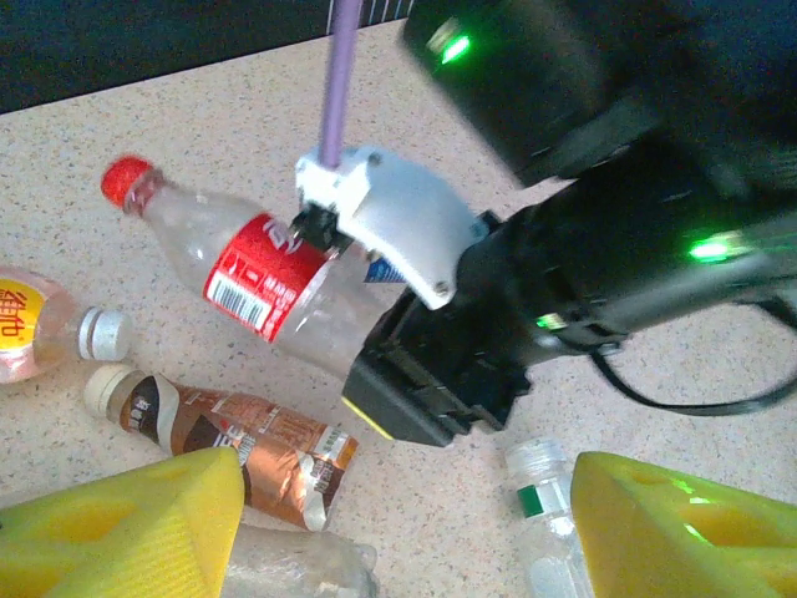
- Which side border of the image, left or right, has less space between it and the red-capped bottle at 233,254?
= left
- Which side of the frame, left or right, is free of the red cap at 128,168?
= right
